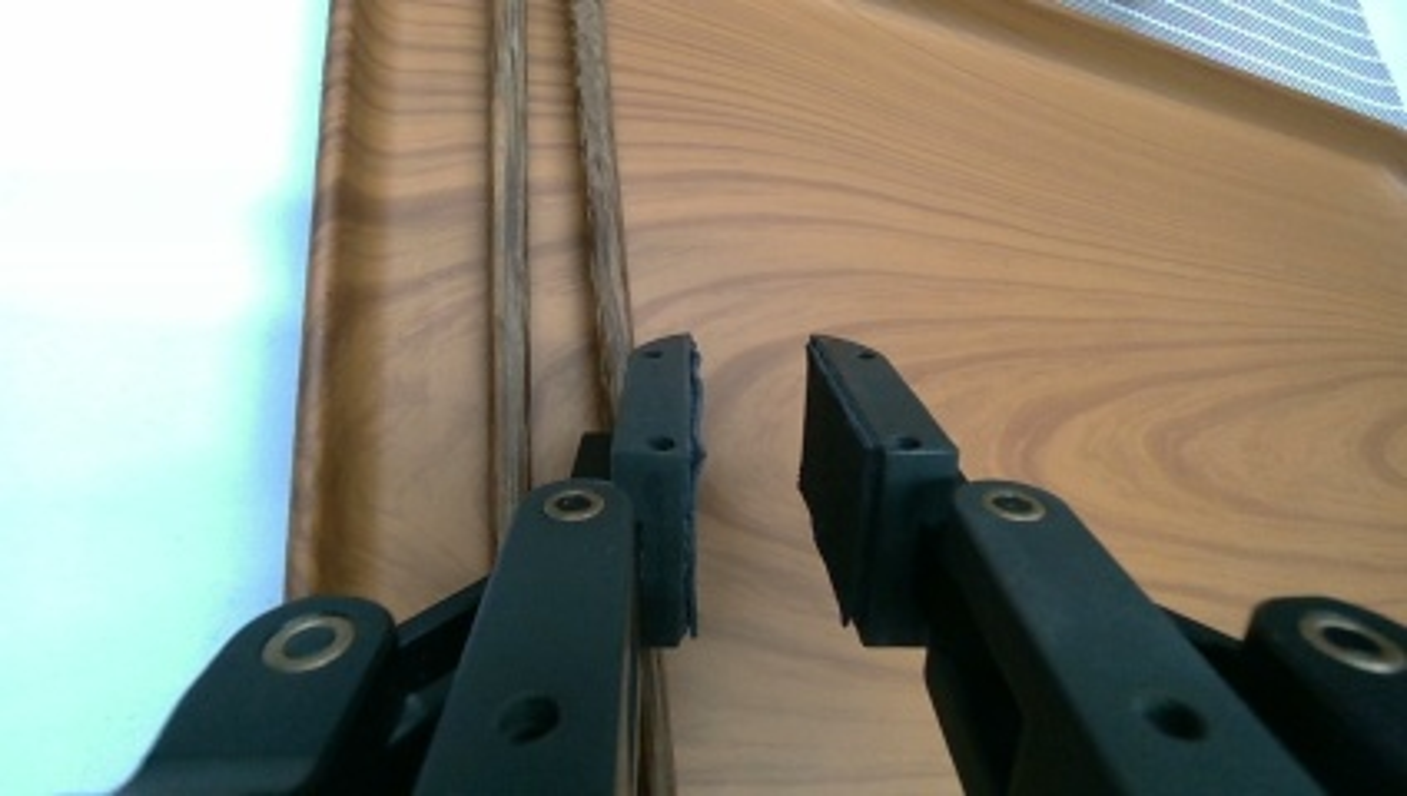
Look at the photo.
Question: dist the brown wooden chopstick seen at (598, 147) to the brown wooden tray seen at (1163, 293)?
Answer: roughly 15.3 centimeters

